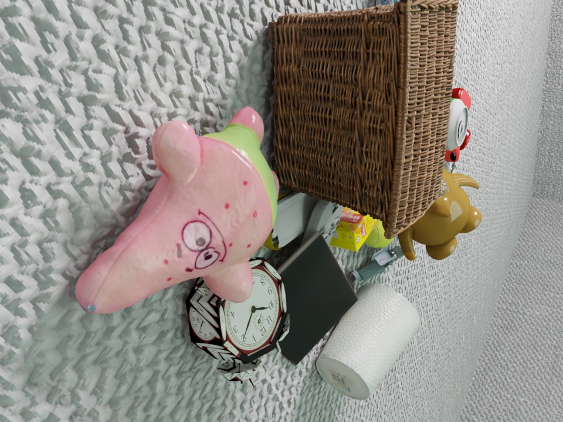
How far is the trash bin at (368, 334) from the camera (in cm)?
93.4
